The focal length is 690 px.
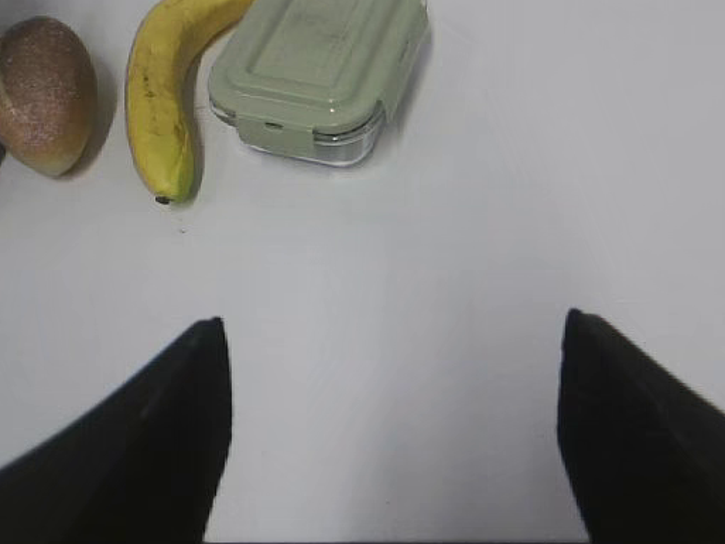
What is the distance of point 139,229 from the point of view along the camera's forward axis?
416 millimetres

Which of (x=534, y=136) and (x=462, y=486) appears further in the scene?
(x=534, y=136)

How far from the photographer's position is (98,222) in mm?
422

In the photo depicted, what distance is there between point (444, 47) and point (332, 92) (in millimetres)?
130

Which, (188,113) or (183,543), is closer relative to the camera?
(183,543)

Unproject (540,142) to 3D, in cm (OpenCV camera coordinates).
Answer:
(11.0, -8.0, 41.8)

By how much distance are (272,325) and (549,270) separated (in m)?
0.153

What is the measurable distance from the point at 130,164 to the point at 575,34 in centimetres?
30.7

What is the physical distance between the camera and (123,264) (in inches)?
15.96

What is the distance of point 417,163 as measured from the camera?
420 mm

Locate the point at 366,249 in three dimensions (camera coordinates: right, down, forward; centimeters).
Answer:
(0.2, -1.3, 39.4)

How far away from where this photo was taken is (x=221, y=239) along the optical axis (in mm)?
407

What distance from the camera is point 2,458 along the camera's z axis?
357mm

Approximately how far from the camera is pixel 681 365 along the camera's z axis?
34.3 centimetres

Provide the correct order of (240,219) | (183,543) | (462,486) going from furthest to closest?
(240,219), (462,486), (183,543)

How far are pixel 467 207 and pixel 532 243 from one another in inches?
1.72

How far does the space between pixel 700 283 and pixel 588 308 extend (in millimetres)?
62

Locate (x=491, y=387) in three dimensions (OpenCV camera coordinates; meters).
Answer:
(0.064, 0.057, 0.347)

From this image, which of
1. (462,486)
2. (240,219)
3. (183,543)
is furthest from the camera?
(240,219)

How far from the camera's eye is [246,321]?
380 mm

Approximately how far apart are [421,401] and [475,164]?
0.495 ft

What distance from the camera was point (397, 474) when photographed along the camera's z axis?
333 mm
